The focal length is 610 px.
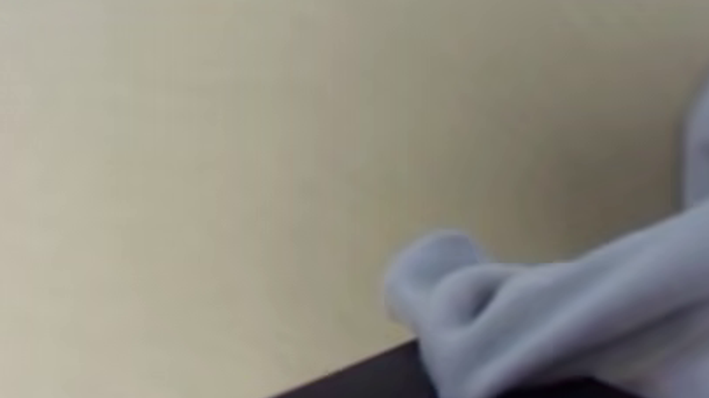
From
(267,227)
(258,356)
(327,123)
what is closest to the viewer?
(258,356)

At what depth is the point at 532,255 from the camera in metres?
0.257

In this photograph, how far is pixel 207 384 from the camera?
21.9 centimetres

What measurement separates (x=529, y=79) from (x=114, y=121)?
0.216m

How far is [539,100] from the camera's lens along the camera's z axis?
1.004 feet

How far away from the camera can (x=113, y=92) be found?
0.949ft

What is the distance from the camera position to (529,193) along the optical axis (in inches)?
10.81

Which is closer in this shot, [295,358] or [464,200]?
[295,358]

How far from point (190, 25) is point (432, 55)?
0.134m

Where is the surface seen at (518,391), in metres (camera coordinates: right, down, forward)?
(0.021, 0.026, 0.075)

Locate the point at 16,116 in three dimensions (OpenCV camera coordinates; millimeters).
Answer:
(-177, -40, 278)

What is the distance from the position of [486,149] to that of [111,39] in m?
0.210

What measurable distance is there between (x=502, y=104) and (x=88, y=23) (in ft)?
0.775

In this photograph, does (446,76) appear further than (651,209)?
Yes

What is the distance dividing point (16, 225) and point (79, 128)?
0.189 ft

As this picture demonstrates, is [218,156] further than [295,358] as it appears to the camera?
Yes

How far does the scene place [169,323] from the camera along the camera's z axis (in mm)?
231

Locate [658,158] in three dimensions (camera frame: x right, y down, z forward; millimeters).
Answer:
(160, -21, 292)

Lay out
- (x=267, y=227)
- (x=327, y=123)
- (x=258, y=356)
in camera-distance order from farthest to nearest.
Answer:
1. (x=327, y=123)
2. (x=267, y=227)
3. (x=258, y=356)

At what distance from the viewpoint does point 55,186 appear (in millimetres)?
259

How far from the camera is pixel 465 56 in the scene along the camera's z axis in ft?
1.048

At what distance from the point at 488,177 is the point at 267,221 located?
103 mm

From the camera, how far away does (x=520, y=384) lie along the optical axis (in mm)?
77
